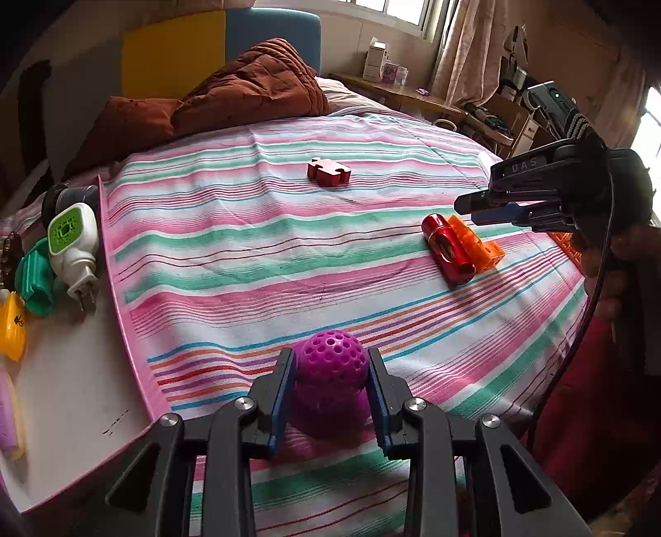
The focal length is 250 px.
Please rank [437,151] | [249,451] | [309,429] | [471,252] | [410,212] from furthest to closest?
[437,151], [410,212], [471,252], [309,429], [249,451]

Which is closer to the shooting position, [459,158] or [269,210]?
[269,210]

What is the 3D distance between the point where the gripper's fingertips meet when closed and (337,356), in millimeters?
30

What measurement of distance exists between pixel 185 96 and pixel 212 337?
0.696 m

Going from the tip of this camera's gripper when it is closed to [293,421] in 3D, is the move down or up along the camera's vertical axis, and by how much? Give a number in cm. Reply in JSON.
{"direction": "down", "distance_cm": 3.2}

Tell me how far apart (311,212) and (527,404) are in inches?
9.68

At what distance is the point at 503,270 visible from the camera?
21.9cm

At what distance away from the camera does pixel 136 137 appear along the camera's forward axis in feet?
0.826

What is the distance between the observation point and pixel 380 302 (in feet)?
0.562

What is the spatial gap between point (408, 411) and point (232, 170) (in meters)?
0.290

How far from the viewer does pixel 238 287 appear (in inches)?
6.31

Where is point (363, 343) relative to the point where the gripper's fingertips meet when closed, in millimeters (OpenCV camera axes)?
(21, -2, 19)

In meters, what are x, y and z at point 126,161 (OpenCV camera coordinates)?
(-0.291, -0.183, 0.244)

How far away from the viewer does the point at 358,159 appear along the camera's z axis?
0.318 meters

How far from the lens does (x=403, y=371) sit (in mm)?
136

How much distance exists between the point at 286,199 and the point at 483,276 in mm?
202

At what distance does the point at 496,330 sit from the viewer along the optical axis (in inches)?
6.66

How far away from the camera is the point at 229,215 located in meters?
0.205

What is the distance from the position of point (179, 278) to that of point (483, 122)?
186.4cm

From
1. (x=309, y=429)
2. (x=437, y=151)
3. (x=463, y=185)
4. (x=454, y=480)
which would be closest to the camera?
(x=454, y=480)

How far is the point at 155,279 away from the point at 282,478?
0.145m

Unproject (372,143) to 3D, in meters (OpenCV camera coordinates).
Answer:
(0.073, -0.238, 0.364)

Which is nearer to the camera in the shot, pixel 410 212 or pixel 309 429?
pixel 309 429

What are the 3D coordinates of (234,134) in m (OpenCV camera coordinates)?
(-0.147, -0.242, 0.326)

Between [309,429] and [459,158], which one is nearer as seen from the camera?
[309,429]

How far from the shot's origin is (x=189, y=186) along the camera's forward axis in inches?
8.94

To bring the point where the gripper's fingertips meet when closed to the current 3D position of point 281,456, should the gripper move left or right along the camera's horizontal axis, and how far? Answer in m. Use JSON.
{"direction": "left", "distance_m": 0.023}
